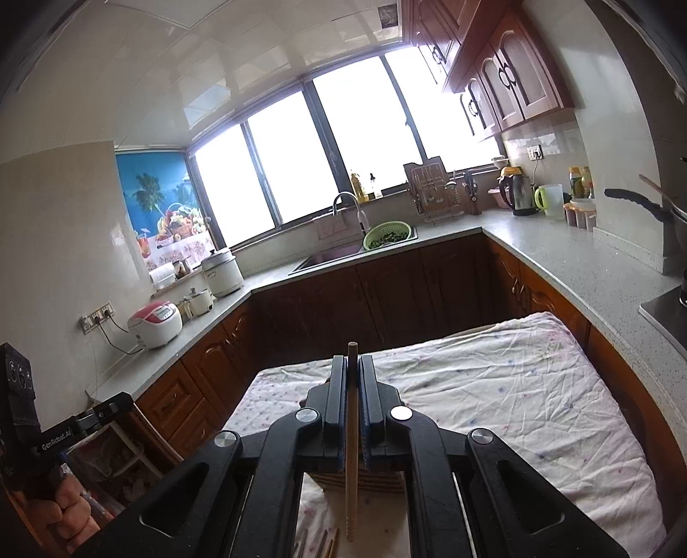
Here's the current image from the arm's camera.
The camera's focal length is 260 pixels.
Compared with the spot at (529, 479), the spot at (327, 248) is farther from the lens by 1.9 meters.
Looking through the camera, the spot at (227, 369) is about 1.3 meters away.
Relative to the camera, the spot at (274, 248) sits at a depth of 2.1 meters.
